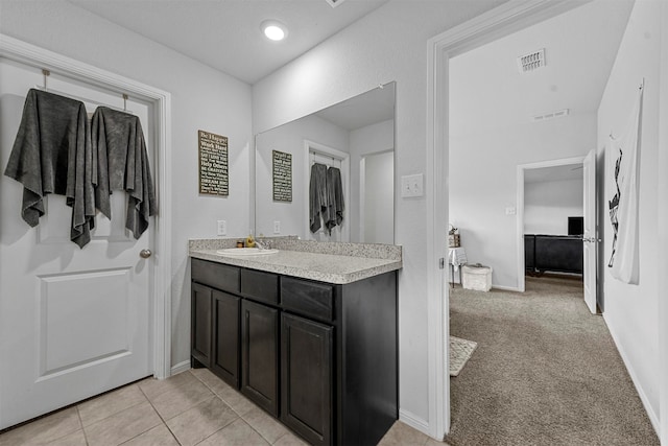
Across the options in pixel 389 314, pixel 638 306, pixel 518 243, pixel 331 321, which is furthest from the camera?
pixel 518 243

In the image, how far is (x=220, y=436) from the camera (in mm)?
1476

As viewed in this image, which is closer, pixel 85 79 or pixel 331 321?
pixel 331 321

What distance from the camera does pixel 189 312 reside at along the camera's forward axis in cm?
221

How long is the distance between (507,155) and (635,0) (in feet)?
9.45

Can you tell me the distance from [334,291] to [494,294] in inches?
160

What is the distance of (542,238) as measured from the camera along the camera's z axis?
5.64m

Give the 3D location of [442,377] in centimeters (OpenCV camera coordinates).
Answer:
(56, 80, 145)

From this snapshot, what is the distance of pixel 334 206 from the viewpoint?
2.05m

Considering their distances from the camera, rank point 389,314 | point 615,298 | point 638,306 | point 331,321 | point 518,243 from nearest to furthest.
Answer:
point 331,321 → point 389,314 → point 638,306 → point 615,298 → point 518,243

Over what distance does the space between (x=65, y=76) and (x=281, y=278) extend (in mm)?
1817

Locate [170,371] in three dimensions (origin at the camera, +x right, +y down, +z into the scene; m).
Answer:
(-1.20, 1.09, 2.07)

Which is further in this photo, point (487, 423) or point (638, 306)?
point (638, 306)

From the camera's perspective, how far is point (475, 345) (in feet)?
8.23

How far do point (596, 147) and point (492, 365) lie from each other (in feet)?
12.0

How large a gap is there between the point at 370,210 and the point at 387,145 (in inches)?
16.2

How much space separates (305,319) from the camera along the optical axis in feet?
4.42

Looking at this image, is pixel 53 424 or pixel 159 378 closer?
pixel 53 424

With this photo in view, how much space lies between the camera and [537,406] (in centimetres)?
168

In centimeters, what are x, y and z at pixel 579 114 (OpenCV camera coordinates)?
(346, -153, 397)

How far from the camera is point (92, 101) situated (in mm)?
1814

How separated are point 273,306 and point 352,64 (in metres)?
1.57

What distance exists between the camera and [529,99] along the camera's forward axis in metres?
3.51
